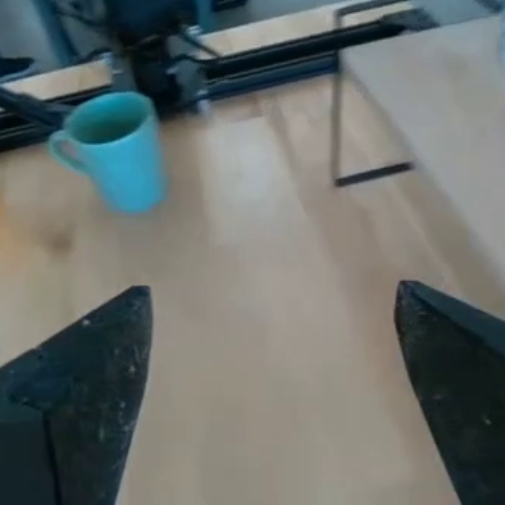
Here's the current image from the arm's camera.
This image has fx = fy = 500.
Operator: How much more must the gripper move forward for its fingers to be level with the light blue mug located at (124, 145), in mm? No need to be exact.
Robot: 362mm.
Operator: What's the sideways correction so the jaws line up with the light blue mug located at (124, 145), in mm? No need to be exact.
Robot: Left by 104mm.
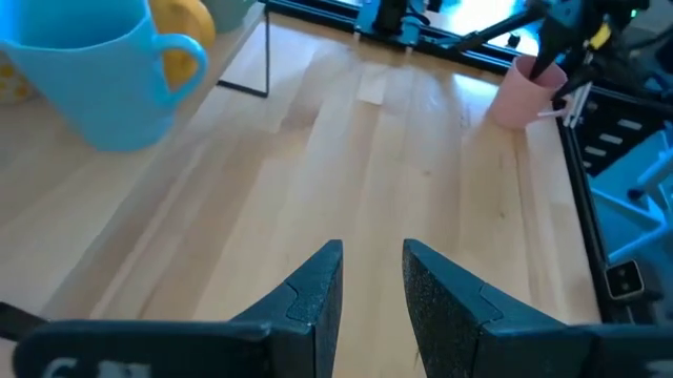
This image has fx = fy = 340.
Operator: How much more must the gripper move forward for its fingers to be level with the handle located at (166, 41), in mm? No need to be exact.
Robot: 154mm.
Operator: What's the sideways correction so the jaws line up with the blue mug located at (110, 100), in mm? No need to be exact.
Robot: Left by 164mm.
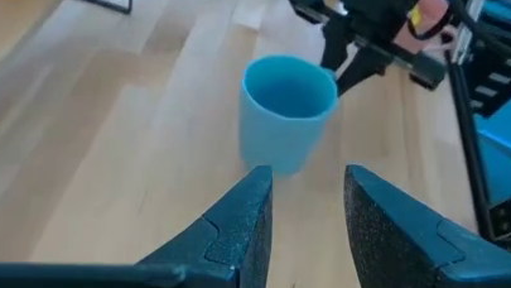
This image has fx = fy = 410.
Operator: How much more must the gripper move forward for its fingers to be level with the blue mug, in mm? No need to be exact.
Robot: 338mm.
